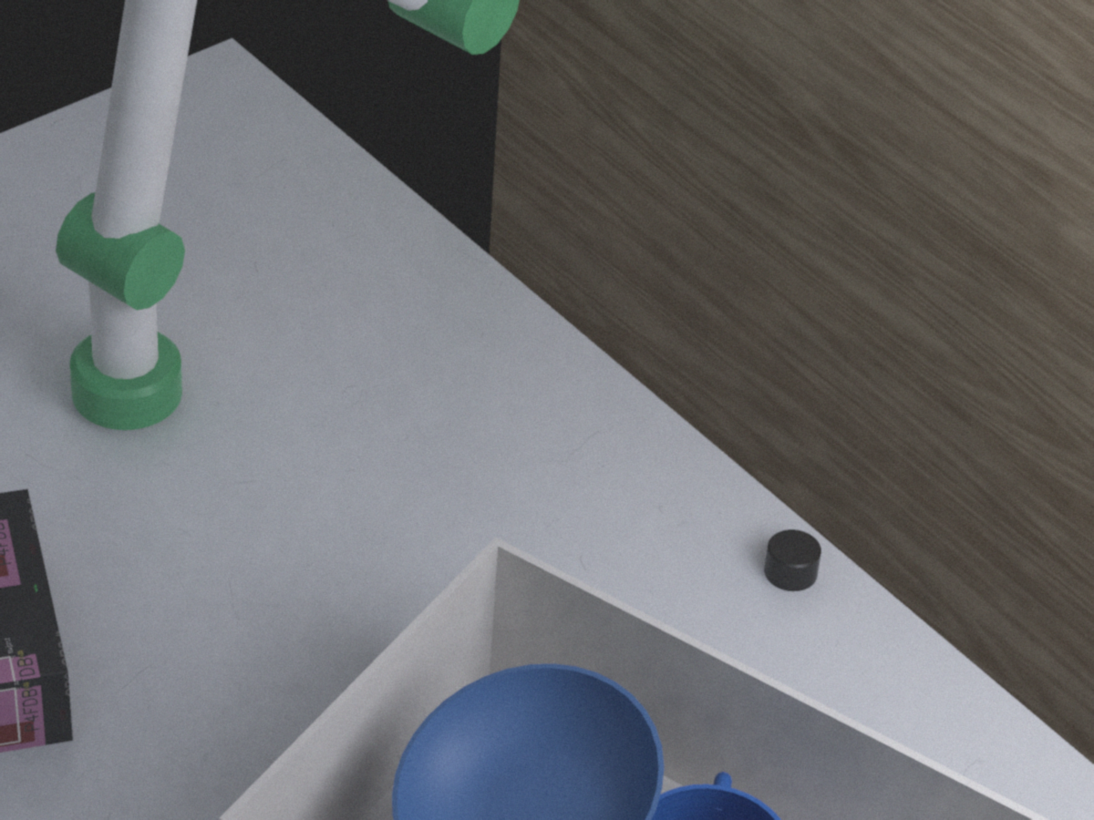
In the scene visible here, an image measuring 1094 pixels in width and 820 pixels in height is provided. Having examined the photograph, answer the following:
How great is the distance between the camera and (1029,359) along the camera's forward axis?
2.215 m

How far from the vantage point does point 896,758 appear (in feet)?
5.642

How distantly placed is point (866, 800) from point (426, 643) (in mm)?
263

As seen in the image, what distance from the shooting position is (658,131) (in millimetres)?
2463

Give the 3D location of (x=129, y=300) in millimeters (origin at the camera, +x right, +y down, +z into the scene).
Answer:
(-260, -69, 1960)

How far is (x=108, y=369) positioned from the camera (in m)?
2.023

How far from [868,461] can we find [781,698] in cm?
69.5

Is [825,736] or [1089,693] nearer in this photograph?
[825,736]

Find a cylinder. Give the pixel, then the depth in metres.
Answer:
(792, 560), 1.954 metres

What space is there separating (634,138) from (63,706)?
2.794 feet

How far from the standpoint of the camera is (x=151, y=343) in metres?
2.020

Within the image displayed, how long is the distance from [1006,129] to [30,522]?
718 millimetres

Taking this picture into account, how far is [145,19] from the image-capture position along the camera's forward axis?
187.6cm

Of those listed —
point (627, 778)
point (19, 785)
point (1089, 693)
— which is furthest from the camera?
point (1089, 693)

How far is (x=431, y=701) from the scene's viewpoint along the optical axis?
1826mm

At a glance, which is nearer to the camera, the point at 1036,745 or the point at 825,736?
the point at 825,736

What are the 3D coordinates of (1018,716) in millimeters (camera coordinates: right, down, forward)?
(286, 186, 1901)

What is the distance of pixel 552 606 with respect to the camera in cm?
181.7
